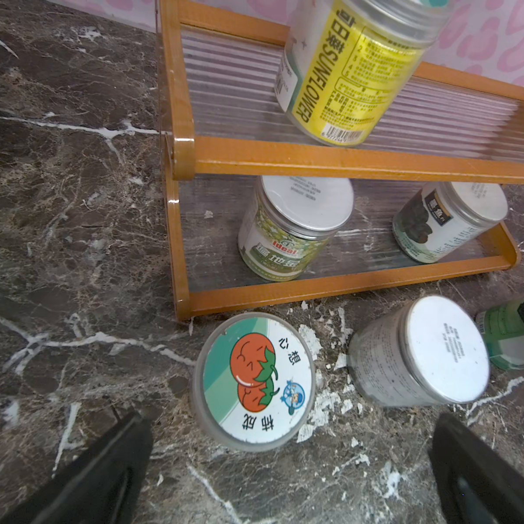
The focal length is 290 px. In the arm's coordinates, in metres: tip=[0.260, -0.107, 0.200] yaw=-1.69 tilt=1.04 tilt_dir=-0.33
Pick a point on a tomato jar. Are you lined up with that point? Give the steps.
Tomato jar: pixel (253, 384)
Where the gripper would land, going straight down: (233, 436)
Gap right in the image ≈ 0.010 m
Gap up in the image ≈ 0.027 m
Image right, in the arm's axes = (cos(yaw), sin(yaw)) = (cos(-1.69), sin(-1.69)) = (-0.119, -0.993)
Image up, in the arm's axes = (-sin(yaw), cos(yaw)) = (0.993, -0.119)
Move = gap right × image right + gap up × image up = 0.010 × (-0.119, -0.993) + 0.027 × (0.993, -0.119) = (0.026, -0.013) m
Target = tip + move = (0.260, -0.107) + (0.026, -0.013) = (0.286, -0.120) m
Distance to move = √(0.026² + (-0.013)²) = 0.029 m
Lined up (within 0.02 m)? 0.029 ≥ 0.02, so no
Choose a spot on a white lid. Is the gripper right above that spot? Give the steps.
White lid: pixel (314, 202)
Where the gripper would land, going straight down: (233, 436)
Gap right in the image ≈ 0.044 m
Gap up in the image ≈ 0.152 m
Image right, in the arm's axes = (cos(yaw), sin(yaw)) = (cos(-1.69), sin(-1.69)) = (-0.119, -0.993)
Image up, in the arm's axes = (-sin(yaw), cos(yaw)) = (0.993, -0.119)
Move = gap right × image right + gap up × image up = 0.044 × (-0.119, -0.993) + 0.152 × (0.993, -0.119) = (0.146, -0.062) m
Target = tip + move = (0.260, -0.107) + (0.146, -0.062) = (0.406, -0.169) m
Distance to move = √(0.146² + (-0.062)²) = 0.159 m
Lined up (within 0.02 m)? 0.159 ≥ 0.02, so no
